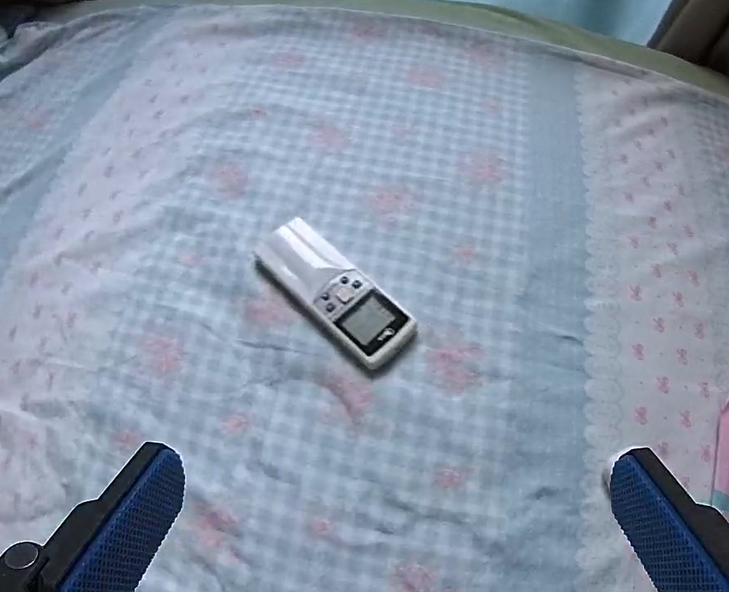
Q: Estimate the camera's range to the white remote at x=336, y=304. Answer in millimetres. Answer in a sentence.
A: Along the camera's viewing axis, the white remote at x=336, y=304 is 427 millimeters out.
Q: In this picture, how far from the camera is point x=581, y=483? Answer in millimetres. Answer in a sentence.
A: The range from the camera to point x=581, y=483 is 366 millimeters.
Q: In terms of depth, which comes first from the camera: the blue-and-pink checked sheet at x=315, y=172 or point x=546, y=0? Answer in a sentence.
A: The nearer to the camera, of the blue-and-pink checked sheet at x=315, y=172 and point x=546, y=0, is the blue-and-pink checked sheet at x=315, y=172.
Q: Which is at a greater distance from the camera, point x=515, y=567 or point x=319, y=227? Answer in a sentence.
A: Between point x=319, y=227 and point x=515, y=567, the one that lies farther from the camera is point x=319, y=227.
